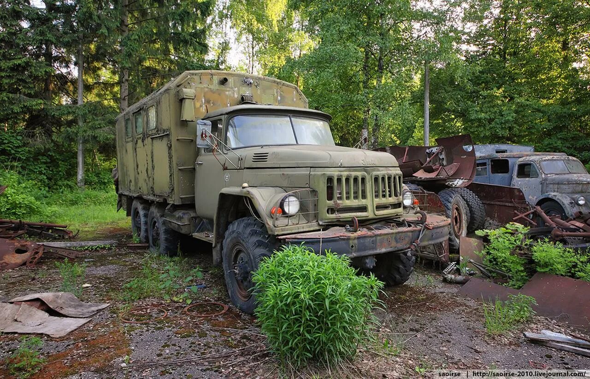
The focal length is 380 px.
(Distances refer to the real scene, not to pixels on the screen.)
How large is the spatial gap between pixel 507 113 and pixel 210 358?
16.9m

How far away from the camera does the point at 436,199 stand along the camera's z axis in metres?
6.40

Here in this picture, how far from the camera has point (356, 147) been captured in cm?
594

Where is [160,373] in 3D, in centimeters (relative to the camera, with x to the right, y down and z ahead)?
(-109, 149, 310)

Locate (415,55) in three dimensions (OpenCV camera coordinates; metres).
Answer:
(4.74, -5.24, 14.98)

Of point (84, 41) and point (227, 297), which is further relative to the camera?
point (84, 41)

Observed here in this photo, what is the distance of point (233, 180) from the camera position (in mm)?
5145

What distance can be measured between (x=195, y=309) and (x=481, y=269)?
421cm

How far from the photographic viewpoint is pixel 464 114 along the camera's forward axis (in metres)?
17.8

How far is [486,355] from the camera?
11.3ft

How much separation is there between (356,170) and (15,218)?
36.0 feet

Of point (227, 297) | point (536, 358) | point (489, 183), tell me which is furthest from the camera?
point (489, 183)

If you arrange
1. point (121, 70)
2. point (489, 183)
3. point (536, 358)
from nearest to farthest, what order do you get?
point (536, 358) < point (489, 183) < point (121, 70)

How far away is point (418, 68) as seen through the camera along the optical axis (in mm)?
15297

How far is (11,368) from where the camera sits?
122 inches

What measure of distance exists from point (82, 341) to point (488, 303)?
461 centimetres

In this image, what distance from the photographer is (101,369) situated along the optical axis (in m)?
3.16

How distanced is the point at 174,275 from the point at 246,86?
343cm

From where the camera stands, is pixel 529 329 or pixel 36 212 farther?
pixel 36 212

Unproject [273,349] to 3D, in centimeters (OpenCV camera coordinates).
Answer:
(-18, 131, 312)

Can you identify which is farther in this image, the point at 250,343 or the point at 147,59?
the point at 147,59

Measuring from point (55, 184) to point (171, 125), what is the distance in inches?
534

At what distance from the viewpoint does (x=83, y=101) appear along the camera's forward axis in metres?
17.5
